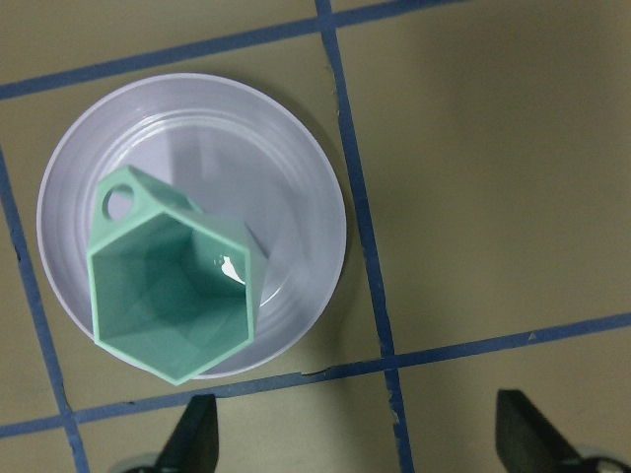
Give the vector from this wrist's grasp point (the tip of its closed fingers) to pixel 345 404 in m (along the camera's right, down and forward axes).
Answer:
(0.007, 0.064, 0.173)

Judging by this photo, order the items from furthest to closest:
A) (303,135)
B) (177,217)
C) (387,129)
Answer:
(387,129) > (303,135) > (177,217)

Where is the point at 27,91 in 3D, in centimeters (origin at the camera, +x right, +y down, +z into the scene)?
(-19.9, -10.1, 31.1)

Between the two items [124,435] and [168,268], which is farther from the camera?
[124,435]

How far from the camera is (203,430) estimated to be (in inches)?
5.14

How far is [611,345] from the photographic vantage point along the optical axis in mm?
324

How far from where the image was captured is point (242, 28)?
0.30 metres

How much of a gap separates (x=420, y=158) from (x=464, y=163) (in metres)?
0.03

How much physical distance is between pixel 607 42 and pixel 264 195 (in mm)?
248

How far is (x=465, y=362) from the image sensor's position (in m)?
0.33

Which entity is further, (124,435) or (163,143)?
(124,435)

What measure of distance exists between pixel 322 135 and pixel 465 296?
15.0 cm

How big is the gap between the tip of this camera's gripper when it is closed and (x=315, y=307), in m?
0.14

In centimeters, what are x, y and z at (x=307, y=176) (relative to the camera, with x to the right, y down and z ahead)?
(-0.7, -4.0, 30.0)

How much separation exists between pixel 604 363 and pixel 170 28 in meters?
0.38

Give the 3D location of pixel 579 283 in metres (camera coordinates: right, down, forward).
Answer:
(0.182, 0.031, 0.319)

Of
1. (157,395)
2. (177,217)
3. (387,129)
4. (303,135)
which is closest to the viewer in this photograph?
(177,217)

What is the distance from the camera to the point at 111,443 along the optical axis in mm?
340

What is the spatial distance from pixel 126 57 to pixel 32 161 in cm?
9.8

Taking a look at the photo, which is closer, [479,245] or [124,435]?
[479,245]

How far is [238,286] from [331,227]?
0.08 meters

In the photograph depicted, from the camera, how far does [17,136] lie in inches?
12.40

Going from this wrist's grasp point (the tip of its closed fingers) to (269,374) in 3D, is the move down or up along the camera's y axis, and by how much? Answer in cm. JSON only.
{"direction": "down", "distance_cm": 4.2}

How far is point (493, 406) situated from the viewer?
331 mm

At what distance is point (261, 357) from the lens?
30.4 centimetres

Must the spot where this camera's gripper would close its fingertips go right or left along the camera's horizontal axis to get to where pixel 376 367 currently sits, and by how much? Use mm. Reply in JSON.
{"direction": "right", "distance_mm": 29}

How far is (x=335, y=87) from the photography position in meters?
0.31
